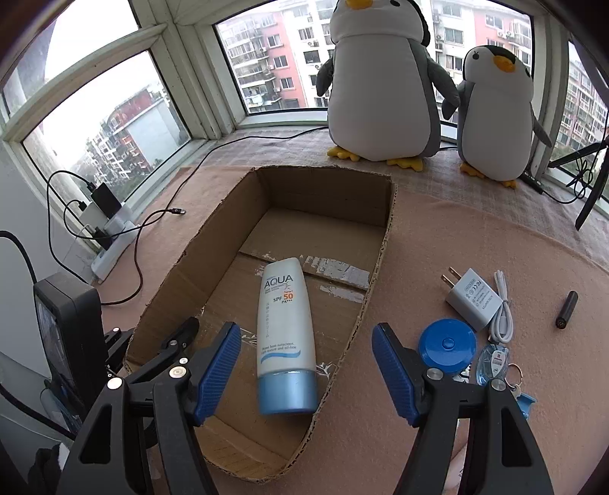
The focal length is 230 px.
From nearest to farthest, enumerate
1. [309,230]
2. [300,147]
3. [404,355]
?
[404,355] < [309,230] < [300,147]

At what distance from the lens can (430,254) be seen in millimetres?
218

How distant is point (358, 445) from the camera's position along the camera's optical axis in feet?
0.46

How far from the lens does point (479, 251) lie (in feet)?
0.68

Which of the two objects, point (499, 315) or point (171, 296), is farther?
point (171, 296)

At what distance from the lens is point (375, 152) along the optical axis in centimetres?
30.6

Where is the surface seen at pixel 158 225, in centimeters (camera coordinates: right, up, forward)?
(-26.2, 7.0, 35.7)

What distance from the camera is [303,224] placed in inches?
10.56

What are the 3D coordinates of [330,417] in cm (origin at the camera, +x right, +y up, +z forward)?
(1.9, -12.0, 15.8)

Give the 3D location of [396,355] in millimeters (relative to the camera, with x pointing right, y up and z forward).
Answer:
(36, -36, 85)

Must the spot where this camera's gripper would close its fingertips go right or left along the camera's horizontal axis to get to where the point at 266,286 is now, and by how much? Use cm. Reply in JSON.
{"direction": "left", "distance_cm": 3.6}

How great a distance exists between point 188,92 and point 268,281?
0.53 meters

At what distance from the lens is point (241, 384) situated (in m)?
0.18

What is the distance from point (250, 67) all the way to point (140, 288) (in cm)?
51.9

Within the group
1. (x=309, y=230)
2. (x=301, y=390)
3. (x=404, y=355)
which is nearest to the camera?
(x=404, y=355)

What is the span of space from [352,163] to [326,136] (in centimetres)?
11.6

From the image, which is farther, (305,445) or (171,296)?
(171,296)

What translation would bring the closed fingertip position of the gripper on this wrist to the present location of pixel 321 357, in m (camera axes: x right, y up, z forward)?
(0.012, -0.040, 0.054)

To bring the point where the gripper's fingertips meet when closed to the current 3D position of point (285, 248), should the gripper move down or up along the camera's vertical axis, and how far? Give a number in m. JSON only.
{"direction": "up", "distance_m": 0.054}

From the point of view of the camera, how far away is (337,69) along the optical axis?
9.62 inches

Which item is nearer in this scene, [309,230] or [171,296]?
[171,296]

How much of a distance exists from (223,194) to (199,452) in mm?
365

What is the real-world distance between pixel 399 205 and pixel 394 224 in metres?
0.03

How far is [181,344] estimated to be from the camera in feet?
0.59

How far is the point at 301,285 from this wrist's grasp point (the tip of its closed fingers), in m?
0.08

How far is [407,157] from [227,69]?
46.9cm

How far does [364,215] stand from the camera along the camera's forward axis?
24.4cm
